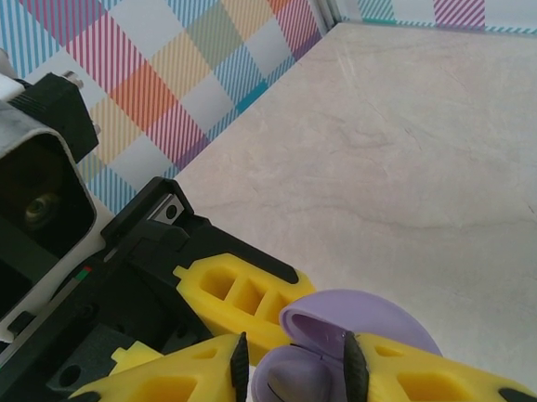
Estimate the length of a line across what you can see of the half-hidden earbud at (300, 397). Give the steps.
Physical span ≈ 1.3 cm
Edges: (279, 397), (329, 397)
Span in pixels = 329 - 279 = 50 px
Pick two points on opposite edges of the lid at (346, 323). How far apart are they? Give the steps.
Physical span ≈ 3.6 cm
Edges: (283, 327), (416, 320)
Span in pixels = sqrt((416 - 283)^2 + (327 - 320)^2) = 133 px
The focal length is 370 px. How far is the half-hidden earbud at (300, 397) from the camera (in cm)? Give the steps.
Depth = focal length * physical span / span in pixels = 370 * 1.3 / 50 = 9.6 cm
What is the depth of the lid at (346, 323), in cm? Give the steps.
Depth = focal length * physical span / span in pixels = 370 * 3.6 / 133 = 10.0 cm
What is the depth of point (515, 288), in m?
0.325
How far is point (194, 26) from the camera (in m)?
0.643
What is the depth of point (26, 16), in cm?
49.9
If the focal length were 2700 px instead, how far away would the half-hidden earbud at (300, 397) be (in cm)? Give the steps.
Depth = focal length * physical span / span in pixels = 2700 * 1.3 / 50 = 70.2 cm
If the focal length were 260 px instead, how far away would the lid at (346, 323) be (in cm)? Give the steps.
Depth = focal length * physical span / span in pixels = 260 * 3.6 / 133 = 7.0 cm
